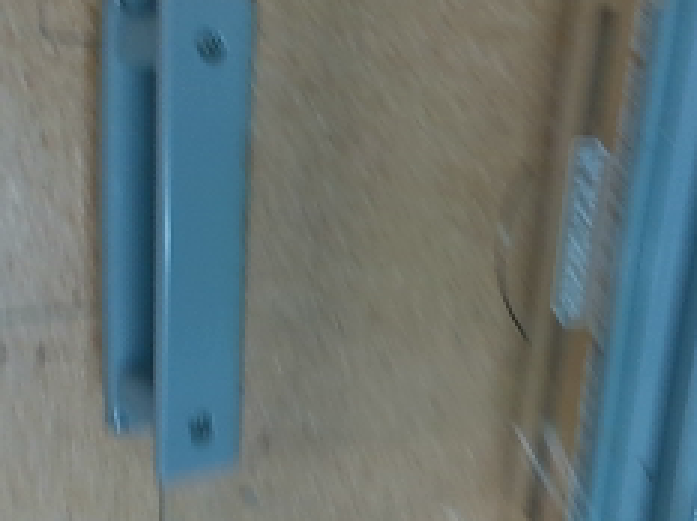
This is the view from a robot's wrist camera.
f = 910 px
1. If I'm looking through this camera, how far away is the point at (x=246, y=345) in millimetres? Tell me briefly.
About 321 millimeters from the camera.
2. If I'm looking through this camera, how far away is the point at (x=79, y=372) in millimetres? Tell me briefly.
About 299 millimeters from the camera.
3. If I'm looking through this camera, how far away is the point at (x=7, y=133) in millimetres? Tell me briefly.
About 271 millimeters from the camera.
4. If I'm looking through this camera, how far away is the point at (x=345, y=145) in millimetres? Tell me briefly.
About 316 millimeters from the camera.
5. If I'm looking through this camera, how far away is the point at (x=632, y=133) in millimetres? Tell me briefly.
About 289 millimeters from the camera.
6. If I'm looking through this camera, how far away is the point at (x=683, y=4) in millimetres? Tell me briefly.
About 278 millimeters from the camera.
